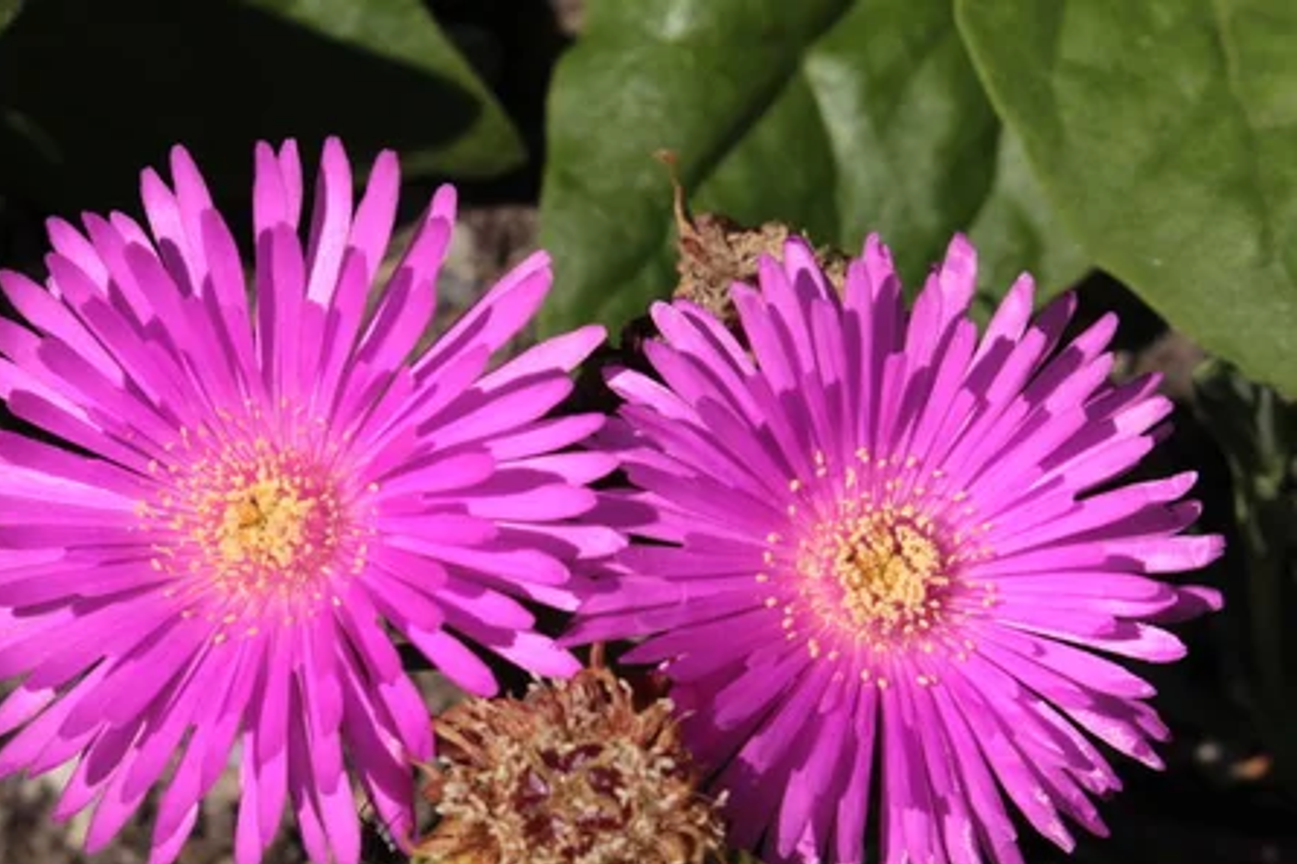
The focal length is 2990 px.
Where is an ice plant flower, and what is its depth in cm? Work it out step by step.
Location: (254, 507)
Edge pixels: (62, 816), (452, 193)
Size in pixels = √((452 − 62)² + (816 − 193)²) = 735 px
Actual size ≈ 5.0 cm
Distance = focal length × actual size ÷ size in pixels = 2990 × 5.0 ÷ 735 = 20.3 cm
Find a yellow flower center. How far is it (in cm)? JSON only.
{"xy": [891, 571], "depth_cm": 21.1}
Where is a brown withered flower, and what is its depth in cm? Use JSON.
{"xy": [568, 818], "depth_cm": 19.4}
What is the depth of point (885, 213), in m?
0.256
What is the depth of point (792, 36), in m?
0.255
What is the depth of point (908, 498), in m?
0.213
